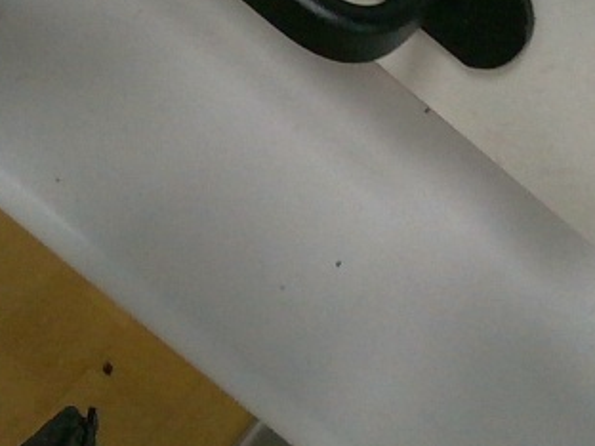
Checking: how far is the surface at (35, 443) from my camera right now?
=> roughly 92 millimeters
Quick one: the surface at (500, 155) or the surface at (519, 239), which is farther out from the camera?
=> the surface at (519, 239)
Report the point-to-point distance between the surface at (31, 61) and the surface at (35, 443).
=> roughly 258 millimeters
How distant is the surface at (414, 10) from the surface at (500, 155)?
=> roughly 57 millimeters
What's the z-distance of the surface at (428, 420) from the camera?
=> roughly 301 millimeters
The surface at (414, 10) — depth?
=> roughly 161 millimeters
